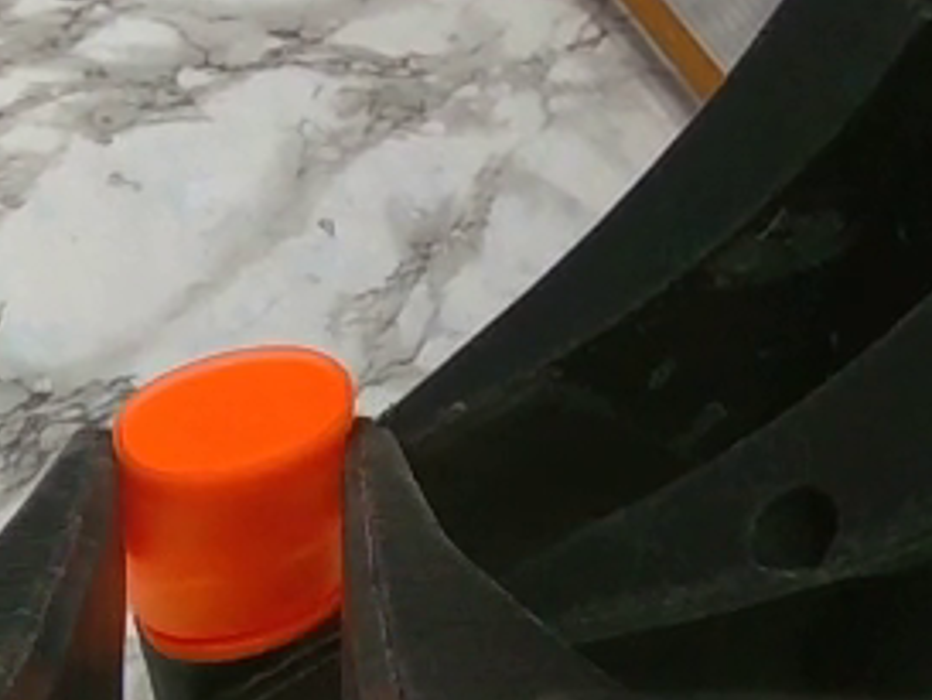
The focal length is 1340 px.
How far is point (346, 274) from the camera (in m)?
0.505
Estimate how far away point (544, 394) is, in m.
0.161
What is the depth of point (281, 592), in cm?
14.6
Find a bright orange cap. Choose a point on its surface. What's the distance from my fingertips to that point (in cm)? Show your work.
Where the fingertips would meet: pixel (240, 463), depth: about 14.9 cm
Bright orange cap: pixel (233, 438), depth: about 13.6 cm
Forward = object depth - fingertip depth = 13.6 - 14.9 = -1.3 cm
Right of the fingertips: about 0.0 cm
Down from the fingertips: about -0.4 cm
Distance = sqrt(forward^2 + right^2 + down^2) = sqrt((-1.3)^2 + 0.0^2 + (-0.4)^2) = 1.4 cm
